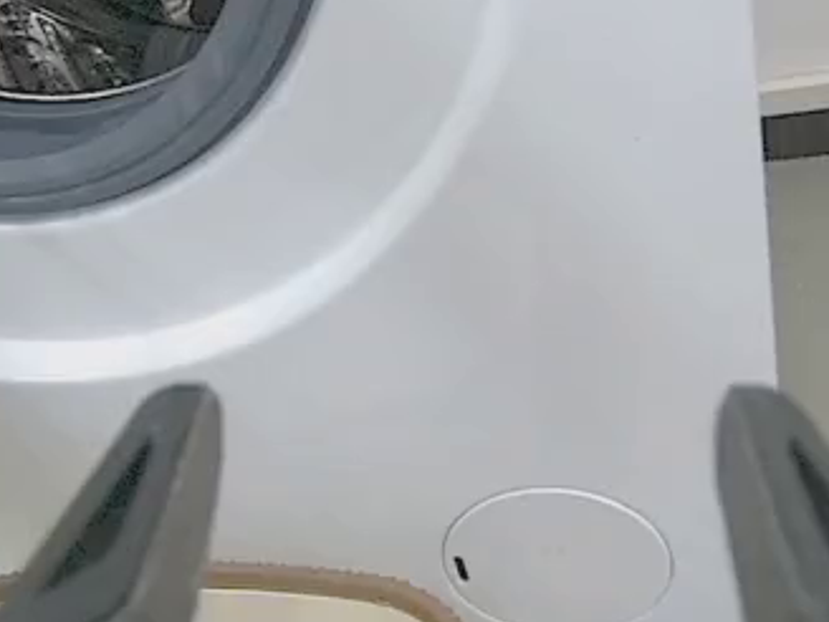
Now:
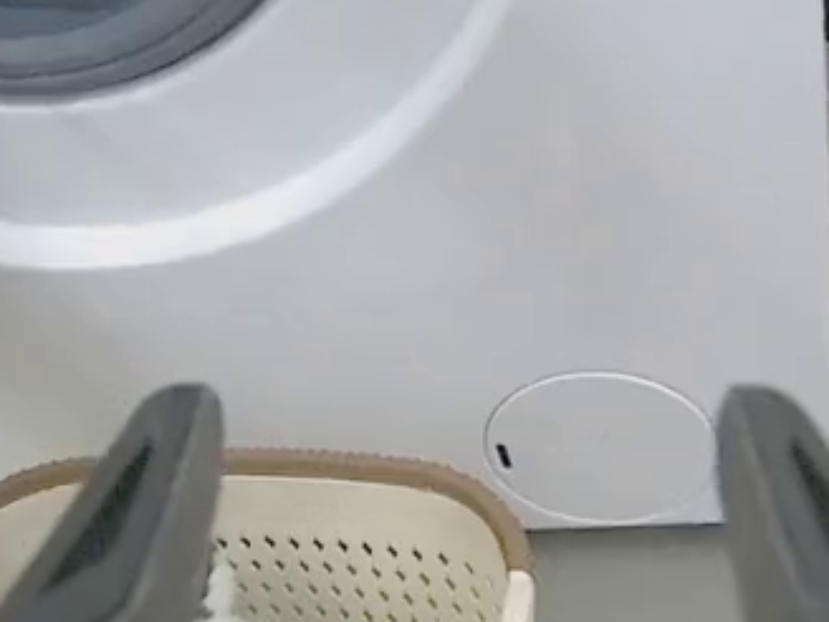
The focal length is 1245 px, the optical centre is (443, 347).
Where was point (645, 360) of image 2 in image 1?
[599, 476]
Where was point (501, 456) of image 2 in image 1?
[458, 569]
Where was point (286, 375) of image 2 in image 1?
[248, 488]
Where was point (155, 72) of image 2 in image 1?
[128, 193]
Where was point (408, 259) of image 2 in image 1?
[368, 377]
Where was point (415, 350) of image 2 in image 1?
[375, 464]
